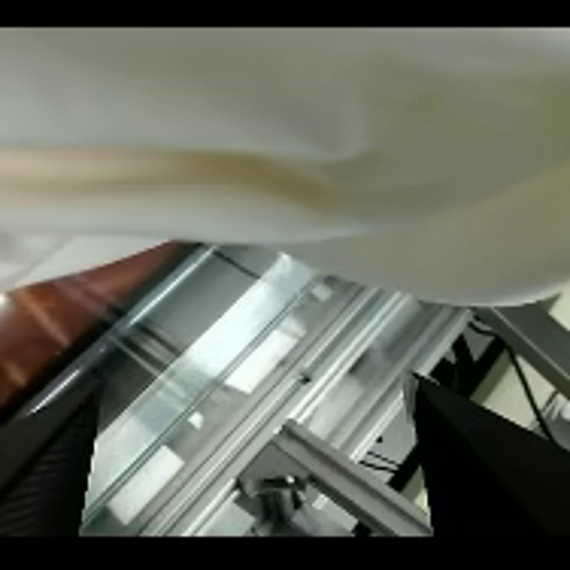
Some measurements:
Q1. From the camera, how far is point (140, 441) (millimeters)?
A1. 346 mm.

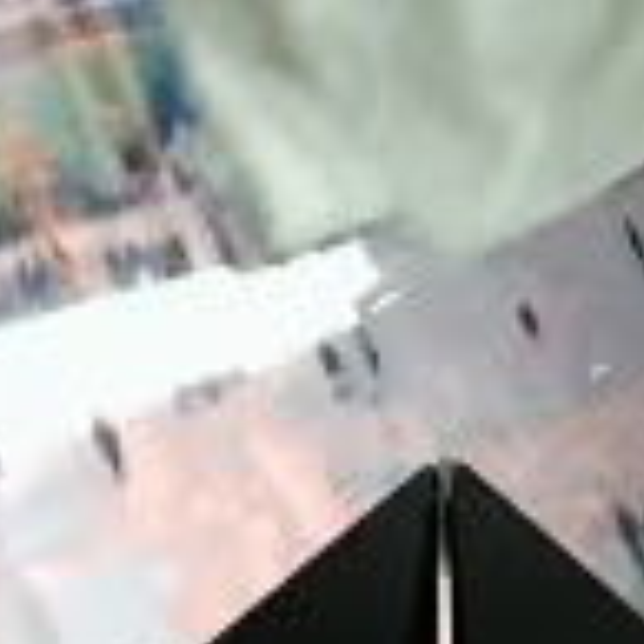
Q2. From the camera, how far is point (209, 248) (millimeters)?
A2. 565 mm.

